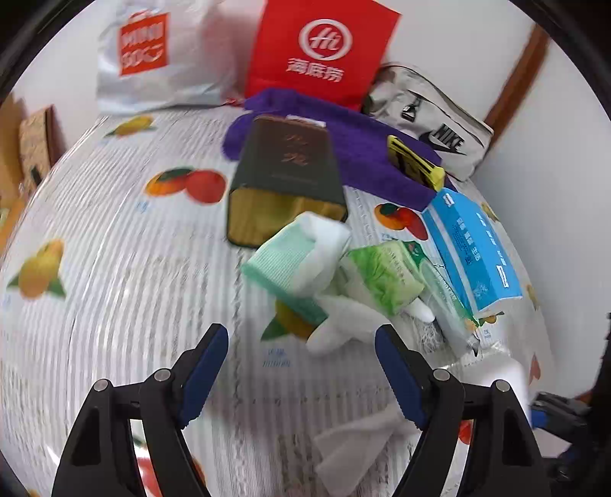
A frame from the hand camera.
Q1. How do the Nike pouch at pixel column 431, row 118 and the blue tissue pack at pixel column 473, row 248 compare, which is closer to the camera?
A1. blue tissue pack

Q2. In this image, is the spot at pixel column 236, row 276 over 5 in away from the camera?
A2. Yes.

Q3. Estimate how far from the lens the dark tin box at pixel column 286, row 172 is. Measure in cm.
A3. 14.6

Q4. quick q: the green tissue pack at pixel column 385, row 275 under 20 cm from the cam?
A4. Yes.

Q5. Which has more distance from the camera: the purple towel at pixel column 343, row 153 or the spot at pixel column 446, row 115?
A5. spot at pixel column 446, row 115

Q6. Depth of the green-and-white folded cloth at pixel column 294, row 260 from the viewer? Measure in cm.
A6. 14.4

